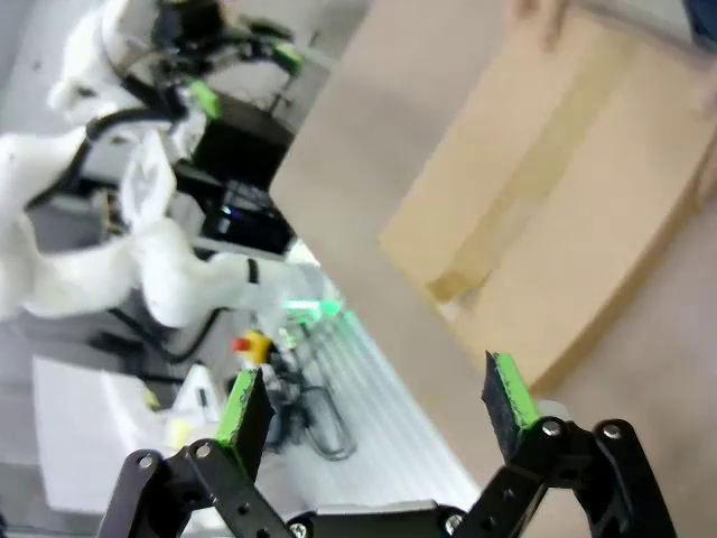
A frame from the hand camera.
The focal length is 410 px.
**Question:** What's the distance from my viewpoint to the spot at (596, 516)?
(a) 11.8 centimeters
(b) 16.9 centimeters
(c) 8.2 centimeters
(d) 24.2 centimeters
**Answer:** c

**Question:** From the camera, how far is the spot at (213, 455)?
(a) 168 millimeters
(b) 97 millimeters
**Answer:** b

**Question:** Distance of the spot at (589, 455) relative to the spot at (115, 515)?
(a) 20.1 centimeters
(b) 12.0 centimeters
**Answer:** b

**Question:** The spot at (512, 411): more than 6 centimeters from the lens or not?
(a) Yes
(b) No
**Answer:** a

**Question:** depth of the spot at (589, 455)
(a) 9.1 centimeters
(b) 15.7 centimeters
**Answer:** a

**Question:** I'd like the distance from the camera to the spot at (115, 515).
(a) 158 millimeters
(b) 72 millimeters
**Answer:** b

